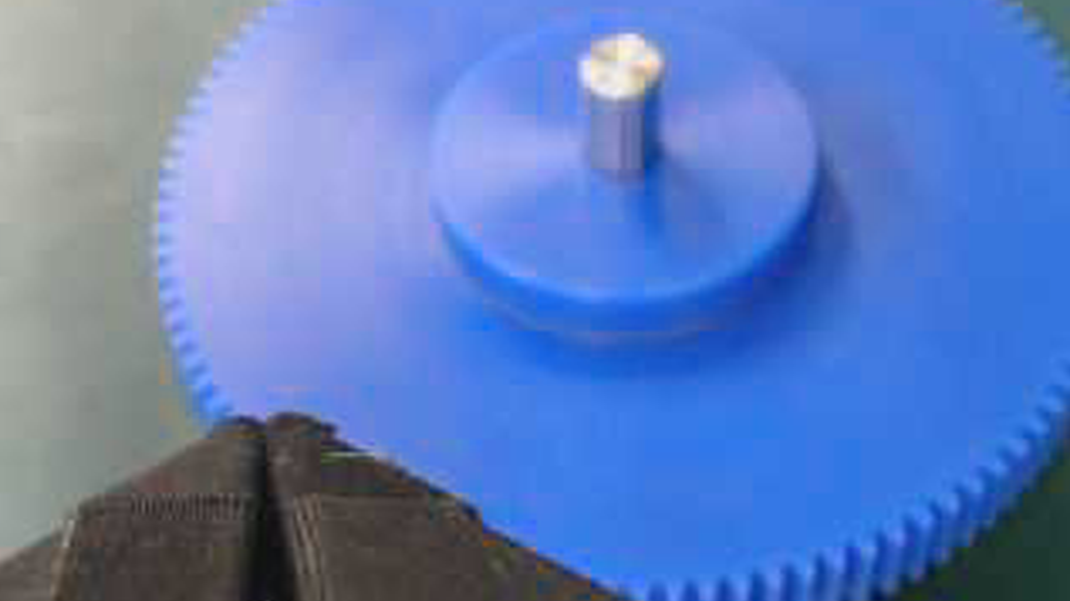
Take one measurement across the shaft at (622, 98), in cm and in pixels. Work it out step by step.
Physical size ~ 2.0 cm
Edge pixels: (622, 35), (622, 180)
Size in the image = 180 - 35 = 145 px
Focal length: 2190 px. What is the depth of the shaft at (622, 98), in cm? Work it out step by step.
Depth = focal length * physical size / size in the image = 2190 * 2.0 / 145 = 30.2 cm
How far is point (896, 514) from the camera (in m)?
0.286
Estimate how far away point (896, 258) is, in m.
0.308
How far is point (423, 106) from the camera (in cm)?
34.0
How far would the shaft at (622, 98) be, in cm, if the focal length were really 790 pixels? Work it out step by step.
Depth = focal length * physical size / size in the image = 790 * 2.0 / 145 = 10.9 cm
